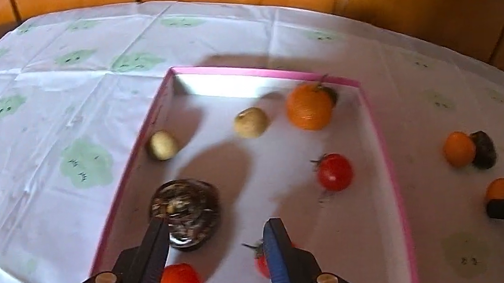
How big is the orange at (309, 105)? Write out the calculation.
Physical size: about 4.2 cm
Endpoints: (286, 98), (333, 113)
Size in the image = sqrt((333 - 286)^2 + (113 - 98)^2) = 49 px
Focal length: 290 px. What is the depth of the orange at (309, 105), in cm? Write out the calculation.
Distance from the camera = focal length * physical size / size in the image = 290 * 4.2 / 49 = 24.9 cm
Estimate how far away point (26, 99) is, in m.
0.308
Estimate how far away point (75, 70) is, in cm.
33.6
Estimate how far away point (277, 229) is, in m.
0.108
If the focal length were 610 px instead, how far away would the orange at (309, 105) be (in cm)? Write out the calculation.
Distance from the camera = focal length * physical size / size in the image = 610 * 4.2 / 49 = 52.3 cm
